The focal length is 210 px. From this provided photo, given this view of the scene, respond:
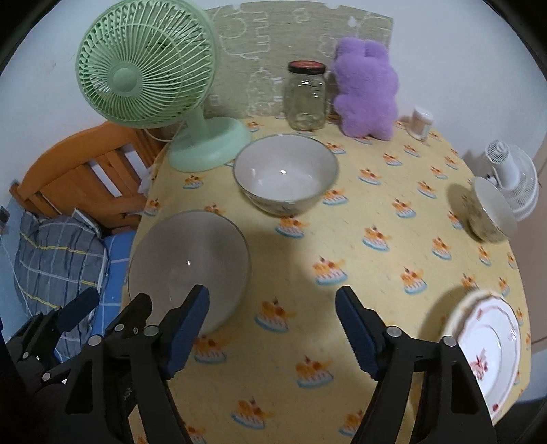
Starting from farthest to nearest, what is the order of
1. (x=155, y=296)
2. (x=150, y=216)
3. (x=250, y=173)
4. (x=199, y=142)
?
(x=199, y=142)
(x=150, y=216)
(x=250, y=173)
(x=155, y=296)

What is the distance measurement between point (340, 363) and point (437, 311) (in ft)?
0.47

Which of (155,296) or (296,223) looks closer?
(155,296)

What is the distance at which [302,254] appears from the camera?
253mm

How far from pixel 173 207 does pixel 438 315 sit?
0.41m

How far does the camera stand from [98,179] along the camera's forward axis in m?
0.51

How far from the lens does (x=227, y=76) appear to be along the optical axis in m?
0.35

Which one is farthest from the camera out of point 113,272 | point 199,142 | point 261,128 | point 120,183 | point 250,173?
point 113,272

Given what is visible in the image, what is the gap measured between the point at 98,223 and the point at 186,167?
2.218ft

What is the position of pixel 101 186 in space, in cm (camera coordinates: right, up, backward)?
(-58.8, 16.3, -53.6)

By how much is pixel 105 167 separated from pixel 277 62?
1.790ft

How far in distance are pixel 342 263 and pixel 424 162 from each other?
30.7 centimetres

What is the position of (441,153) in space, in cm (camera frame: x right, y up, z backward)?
(40.1, 19.1, -35.1)

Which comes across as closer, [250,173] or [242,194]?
[250,173]

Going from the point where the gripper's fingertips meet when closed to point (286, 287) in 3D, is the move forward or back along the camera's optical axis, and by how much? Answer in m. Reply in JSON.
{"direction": "forward", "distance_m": 0.104}

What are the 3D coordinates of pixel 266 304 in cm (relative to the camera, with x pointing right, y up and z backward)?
(-0.7, -7.8, -22.4)

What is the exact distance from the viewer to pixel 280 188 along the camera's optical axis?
0.28 metres

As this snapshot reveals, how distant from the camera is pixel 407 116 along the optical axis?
0.41 metres

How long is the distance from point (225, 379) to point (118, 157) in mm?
589

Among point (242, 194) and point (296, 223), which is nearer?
point (296, 223)

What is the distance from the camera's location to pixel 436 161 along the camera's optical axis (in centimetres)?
33.7

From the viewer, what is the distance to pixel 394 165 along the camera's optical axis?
1.076 feet

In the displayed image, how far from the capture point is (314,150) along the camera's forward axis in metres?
0.26

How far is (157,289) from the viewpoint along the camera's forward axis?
191 mm

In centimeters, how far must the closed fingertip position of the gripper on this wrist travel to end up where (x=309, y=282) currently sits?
11.4

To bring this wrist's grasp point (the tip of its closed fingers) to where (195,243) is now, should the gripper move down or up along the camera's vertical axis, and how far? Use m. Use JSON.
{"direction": "up", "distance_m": 0.027}

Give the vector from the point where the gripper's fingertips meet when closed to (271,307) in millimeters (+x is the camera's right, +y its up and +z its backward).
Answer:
(-2, -44, -93)
